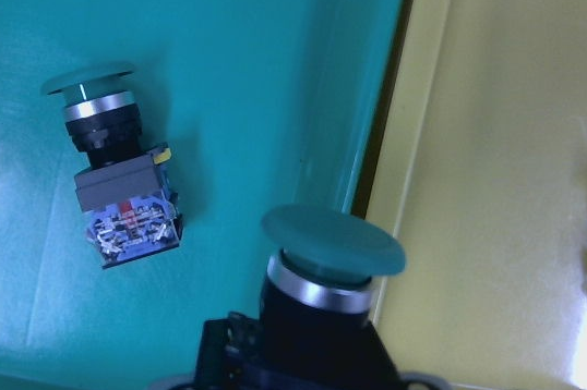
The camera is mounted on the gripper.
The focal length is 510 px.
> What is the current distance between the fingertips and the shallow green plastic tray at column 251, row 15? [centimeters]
13.3
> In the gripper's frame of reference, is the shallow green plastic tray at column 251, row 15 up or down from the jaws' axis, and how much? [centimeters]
up 11.5
